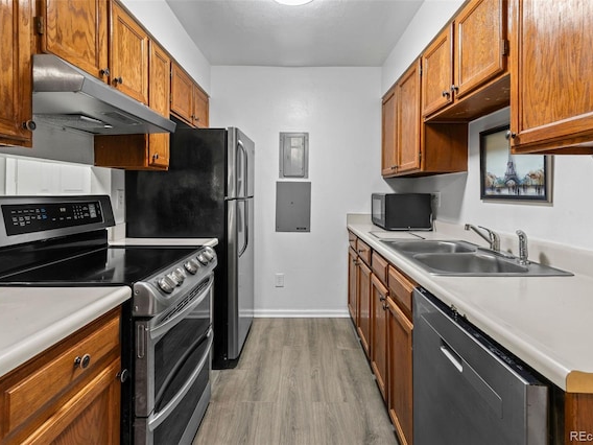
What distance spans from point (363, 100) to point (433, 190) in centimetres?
115

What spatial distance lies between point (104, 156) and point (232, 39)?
1.46m

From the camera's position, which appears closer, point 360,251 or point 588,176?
point 588,176

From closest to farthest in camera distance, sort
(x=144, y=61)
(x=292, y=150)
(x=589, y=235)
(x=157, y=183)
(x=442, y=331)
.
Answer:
(x=442, y=331) → (x=589, y=235) → (x=144, y=61) → (x=157, y=183) → (x=292, y=150)

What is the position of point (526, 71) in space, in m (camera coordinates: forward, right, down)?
(1.20, 0.73, -0.48)

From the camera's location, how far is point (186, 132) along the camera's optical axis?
2.58 meters

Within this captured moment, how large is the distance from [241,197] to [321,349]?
1294 mm

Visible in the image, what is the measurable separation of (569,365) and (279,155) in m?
3.21

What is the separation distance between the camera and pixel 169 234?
101 inches

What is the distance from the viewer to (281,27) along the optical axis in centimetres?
280

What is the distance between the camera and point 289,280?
3.71 metres

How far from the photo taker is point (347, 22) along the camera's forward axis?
2716 mm

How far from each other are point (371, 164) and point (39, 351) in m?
3.22

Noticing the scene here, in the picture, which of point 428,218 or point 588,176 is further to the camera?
point 428,218

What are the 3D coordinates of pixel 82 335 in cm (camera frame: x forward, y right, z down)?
(101, -55, 29)

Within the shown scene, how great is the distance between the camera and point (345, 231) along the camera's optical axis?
3.70 m

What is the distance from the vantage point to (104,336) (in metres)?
1.12

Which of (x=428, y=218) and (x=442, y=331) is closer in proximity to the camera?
(x=442, y=331)

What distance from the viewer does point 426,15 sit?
7.56ft

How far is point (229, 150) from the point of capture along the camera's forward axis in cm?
257

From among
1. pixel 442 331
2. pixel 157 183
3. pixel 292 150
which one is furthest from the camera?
pixel 292 150

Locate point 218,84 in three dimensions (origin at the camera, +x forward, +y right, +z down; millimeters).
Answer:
(3652, -736, -1313)

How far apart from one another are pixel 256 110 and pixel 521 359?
330cm
